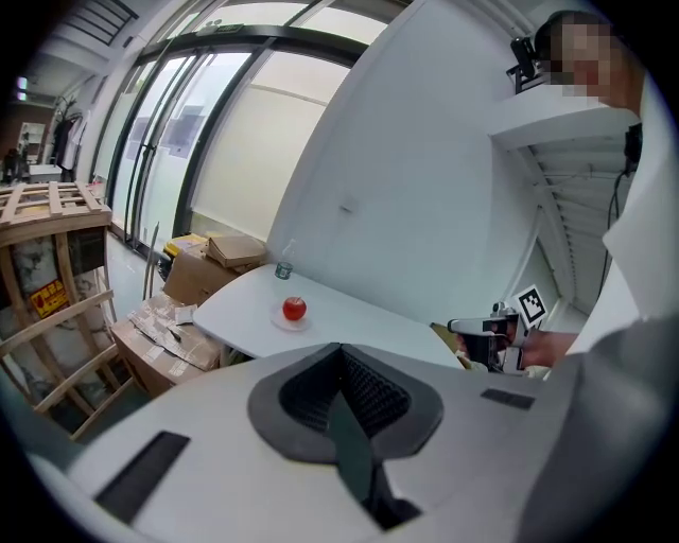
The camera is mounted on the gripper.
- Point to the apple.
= 295,309
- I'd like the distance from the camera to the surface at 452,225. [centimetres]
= 98.0
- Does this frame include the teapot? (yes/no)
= no
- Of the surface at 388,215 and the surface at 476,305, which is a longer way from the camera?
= surface at 476,305
